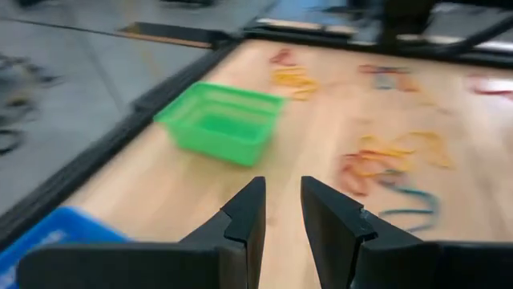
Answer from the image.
Q1. In the wrist view, how should the gripper be shifted to sit in line with the blue basket at (66, 227)? Tell me briefly.
A1. Go 19.7 cm left and 10.3 cm down.

Q2. which way to nudge the arm for the green basket at (220, 119), left or right
Tell me briefly.
A2. I'd say left.

Q3. Moving forward 20 cm along where it's aimed, does the hand stay short of the blue basket at (66, 227)? Yes or no?
A3. no

Q4. how far forward along the tool axis is the green basket at (220, 119) relative to the finger tips
Tell me briefly.
A4. 33.0 cm along the approach axis.

